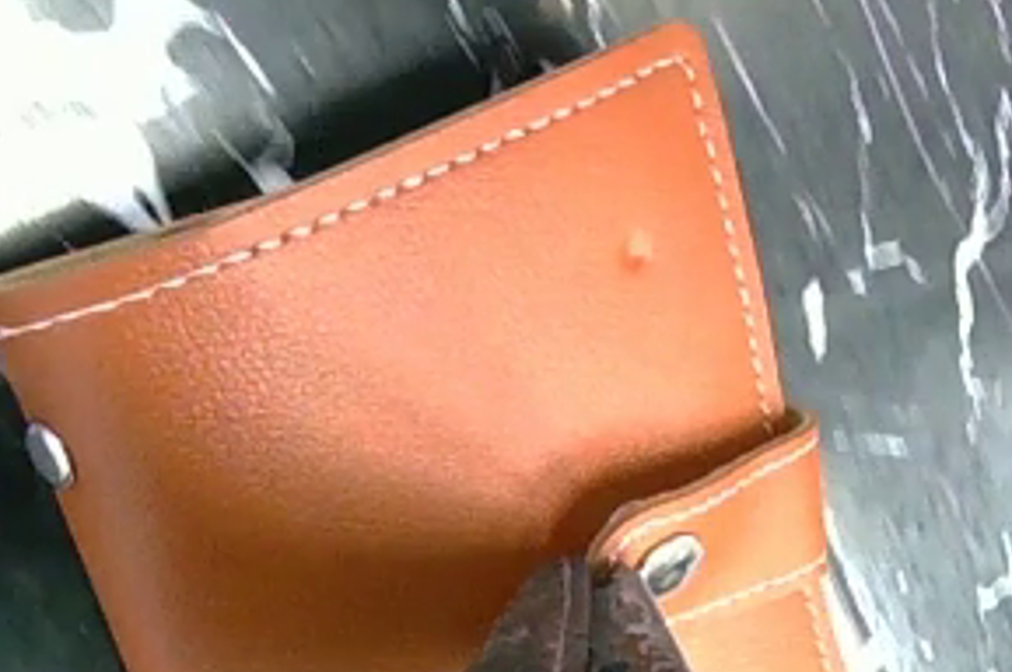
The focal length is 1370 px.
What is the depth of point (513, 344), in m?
0.141
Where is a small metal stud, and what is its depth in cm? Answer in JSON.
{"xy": [47, 446], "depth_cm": 12.2}
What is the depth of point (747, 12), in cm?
16.5
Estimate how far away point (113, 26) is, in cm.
12.5
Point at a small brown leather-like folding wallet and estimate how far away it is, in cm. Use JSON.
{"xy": [467, 358], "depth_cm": 13.8}
